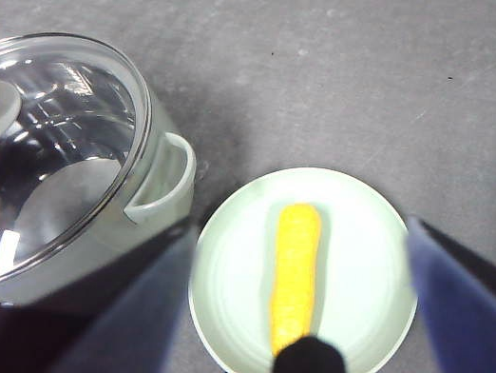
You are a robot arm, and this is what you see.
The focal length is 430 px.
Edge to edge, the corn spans 3.4 cm.
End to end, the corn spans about 11.7 cm.
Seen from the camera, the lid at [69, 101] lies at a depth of 43.1 cm.
